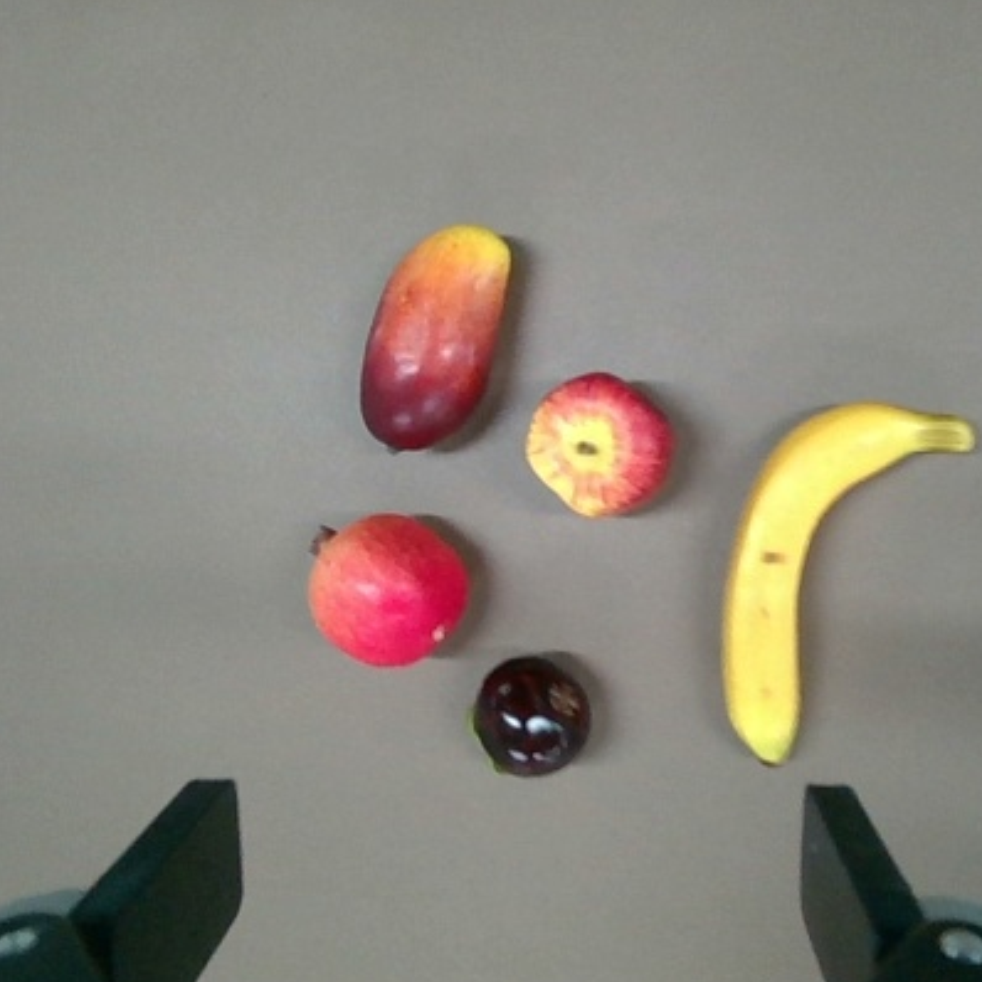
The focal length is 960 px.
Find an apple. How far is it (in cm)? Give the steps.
Position in the image: (598, 447)
Opposite edges: (548, 393), (653, 498)
Span in the image = √((653 - 548)² + (498 - 393)²) = 148 px
Real span ≈ 7.0 cm
Distance = focal length × real span / span in the image = 960 × 7.0 / 148 = 45.4 cm
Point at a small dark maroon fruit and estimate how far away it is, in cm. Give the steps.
Position in the image: (531, 706)
Opposite edges: (530, 657), (530, 775)
Span in the image = 775 - 657 = 118 px
Real span ≈ 5.9 cm
Distance = focal length × real span / span in the image = 960 × 5.9 / 118 = 48.0 cm
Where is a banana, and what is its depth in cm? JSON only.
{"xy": [849, 442], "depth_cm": 45.2}
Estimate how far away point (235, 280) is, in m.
0.55
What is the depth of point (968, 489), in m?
0.47
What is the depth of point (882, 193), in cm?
47.6
